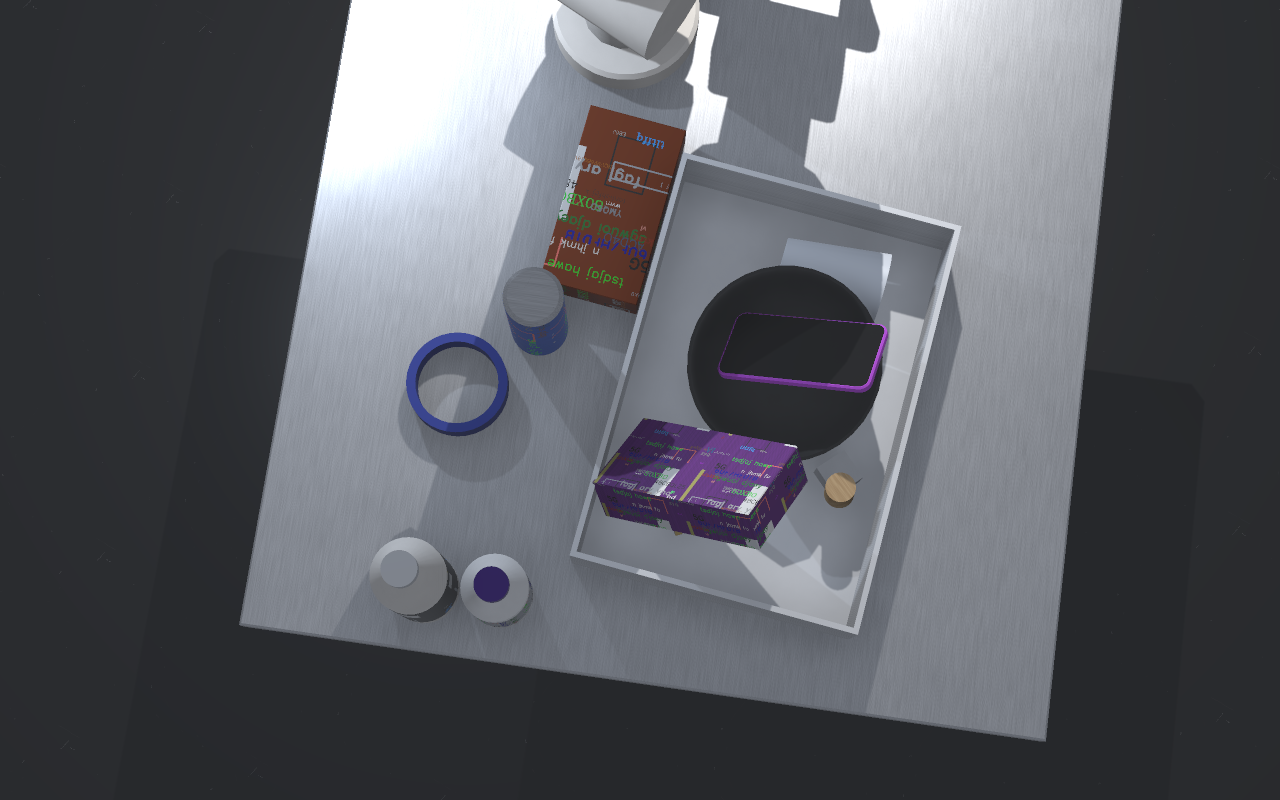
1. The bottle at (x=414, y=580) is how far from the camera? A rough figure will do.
1.6 meters.
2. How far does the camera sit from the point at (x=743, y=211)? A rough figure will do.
1.8 meters.
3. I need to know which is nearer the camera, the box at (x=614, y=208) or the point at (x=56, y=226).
The box at (x=614, y=208).
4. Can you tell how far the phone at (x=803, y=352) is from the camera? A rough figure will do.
1.7 meters.
